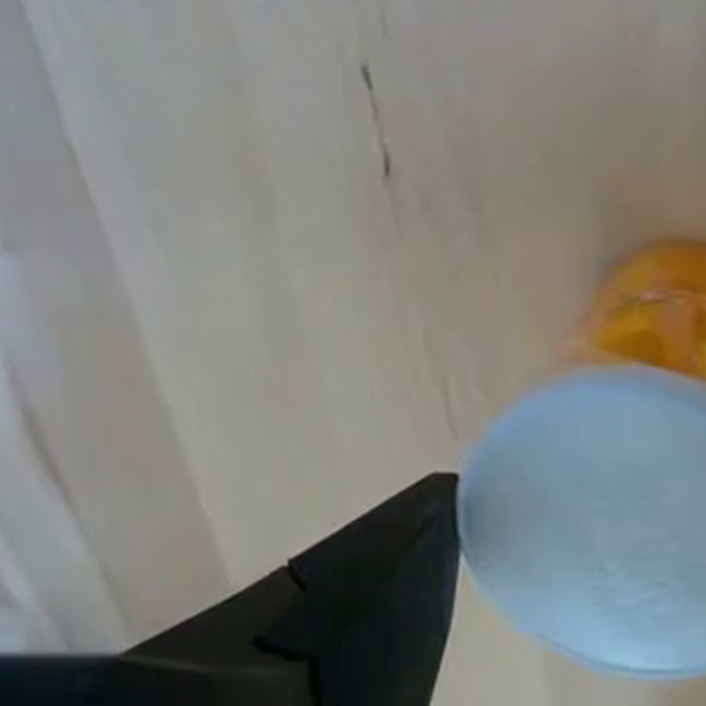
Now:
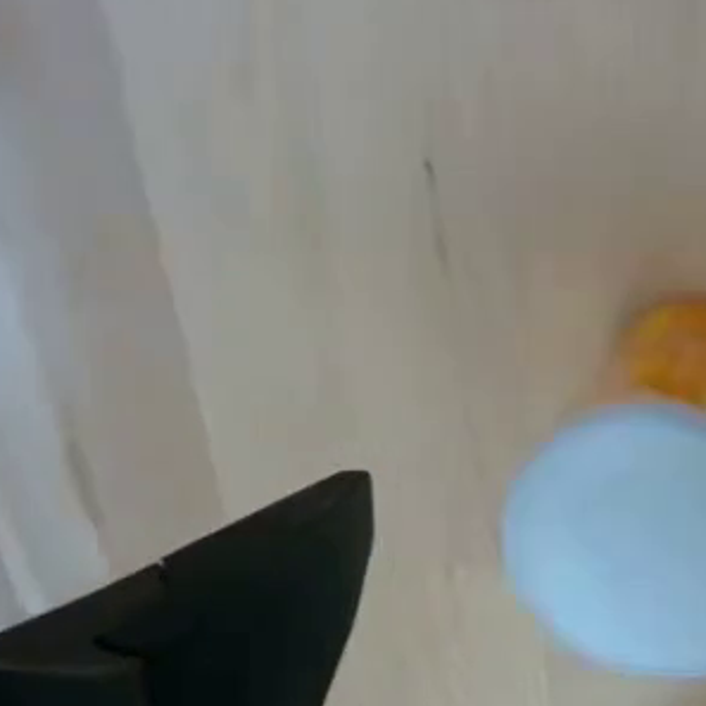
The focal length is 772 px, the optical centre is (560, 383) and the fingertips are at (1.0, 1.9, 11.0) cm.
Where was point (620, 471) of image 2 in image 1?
[593, 449]
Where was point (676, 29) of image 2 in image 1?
out of view
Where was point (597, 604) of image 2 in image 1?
[572, 599]
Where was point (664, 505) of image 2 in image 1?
[641, 480]
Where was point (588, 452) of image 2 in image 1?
[557, 425]
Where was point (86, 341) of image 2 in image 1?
[30, 300]
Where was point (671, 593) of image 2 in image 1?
[655, 584]
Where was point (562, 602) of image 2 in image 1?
[531, 595]
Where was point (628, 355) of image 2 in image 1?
[610, 307]
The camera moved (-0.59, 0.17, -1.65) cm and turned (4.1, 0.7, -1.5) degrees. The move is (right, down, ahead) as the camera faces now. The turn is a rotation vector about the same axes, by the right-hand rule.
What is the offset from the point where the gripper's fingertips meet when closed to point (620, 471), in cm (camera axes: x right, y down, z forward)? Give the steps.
Same point in image 1: (593, 449)
Lens distortion: small
Corrected for the turn = (593, 449) rotated by (-4.1, -0.7, 1.5) degrees = (581, 506)
Parallax in x = 581 - 620 = -39 px
Pixels from centre = 581 - 560 = 21 px
Depth = (focal length * move right - pixels from centre * move ahead) / parallax = (772 * (-0.59) - 21 * (-1.65)) / (-39) = (-455.48 - (-34.65)) / (-39) = -420.83 / (-39) = 10.8 cm
Right of the camera = (x - centre x) * depth / focal length = (620 - 560) * 10.8 / 772 = 0.8 cm
Down from the camera = (y - centre y) * depth / focal length = (471 - 383) * 10.8 / 772 = 1.2 cm
Offset = (right, down, depth) - fingertips = (0.8, 1.2, 10.8) - (1.0, 1.9, 11.0) = (-0.2, -0.7, -0.2) cm
Between the fingers? yes
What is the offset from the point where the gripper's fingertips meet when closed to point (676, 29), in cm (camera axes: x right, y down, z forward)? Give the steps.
Same point in image 1: out of view, so can't triangulate
Depth by eye: about 14.2 cm
Right of the camera = (x - centre x) * depth / focal length = (676 - 560) * 14.2 / 772 = 2.1 cm
Down from the camera = (y - centre y) * depth / focal length = (29 - 383) * 14.2 / 772 = -6.5 cm
Offset = (right, down, depth) - fingertips = (2.1, -6.5, 14.2) - (1.0, 1.9, 11.0) = (1.1, -8.4, 3.2) cm
Between the fingers? no
